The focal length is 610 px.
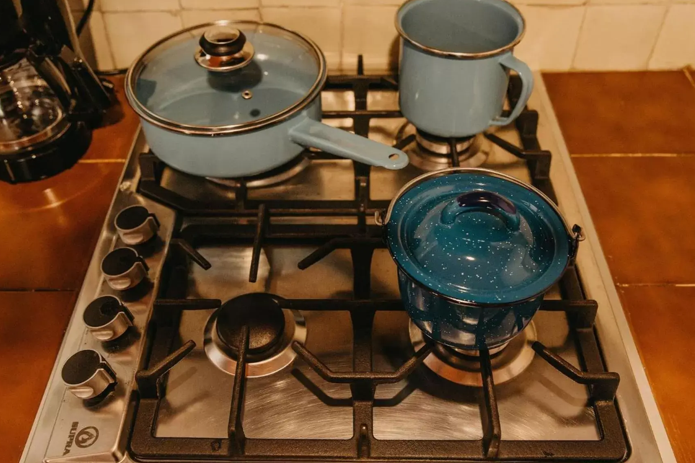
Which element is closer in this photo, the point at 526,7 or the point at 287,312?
the point at 287,312

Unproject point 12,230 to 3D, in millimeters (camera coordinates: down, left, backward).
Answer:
(-1, 414, -743)

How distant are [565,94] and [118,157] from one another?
668mm

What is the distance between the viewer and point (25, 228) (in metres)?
0.75

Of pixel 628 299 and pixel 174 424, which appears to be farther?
pixel 628 299

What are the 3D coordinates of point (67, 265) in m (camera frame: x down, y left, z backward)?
(0.04, 0.33, -0.71)

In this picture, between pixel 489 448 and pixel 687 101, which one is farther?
pixel 687 101

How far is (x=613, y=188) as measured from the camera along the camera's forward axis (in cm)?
80

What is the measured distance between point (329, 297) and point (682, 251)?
42cm

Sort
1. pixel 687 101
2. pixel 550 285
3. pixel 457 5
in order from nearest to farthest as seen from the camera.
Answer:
pixel 550 285, pixel 457 5, pixel 687 101

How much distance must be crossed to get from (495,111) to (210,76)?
13.6 inches

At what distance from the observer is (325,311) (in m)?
0.64

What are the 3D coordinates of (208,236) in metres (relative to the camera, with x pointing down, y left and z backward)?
(0.01, 0.16, -0.70)

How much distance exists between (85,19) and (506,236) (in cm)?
73

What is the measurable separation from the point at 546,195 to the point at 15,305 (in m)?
0.58

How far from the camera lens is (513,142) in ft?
2.74

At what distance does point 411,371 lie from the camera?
57 cm

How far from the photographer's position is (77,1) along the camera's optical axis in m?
0.89

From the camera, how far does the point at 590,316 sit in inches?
24.2

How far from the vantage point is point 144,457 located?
53 centimetres

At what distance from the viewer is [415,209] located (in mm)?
556

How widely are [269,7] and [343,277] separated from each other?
1.48ft

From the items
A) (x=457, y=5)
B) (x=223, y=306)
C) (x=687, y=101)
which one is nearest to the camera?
(x=223, y=306)
